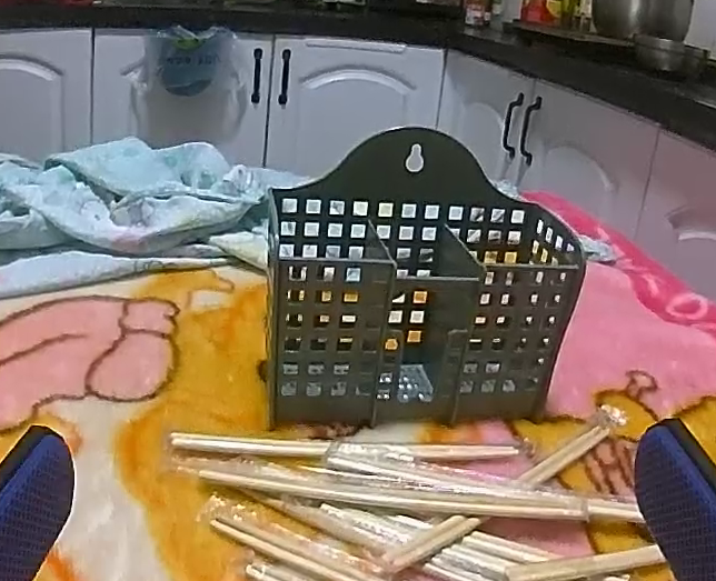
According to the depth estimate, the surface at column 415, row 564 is 12 in from the camera.
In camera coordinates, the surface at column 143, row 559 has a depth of 11 in.
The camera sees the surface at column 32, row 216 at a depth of 21 in.
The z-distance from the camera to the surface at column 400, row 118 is 63 in.
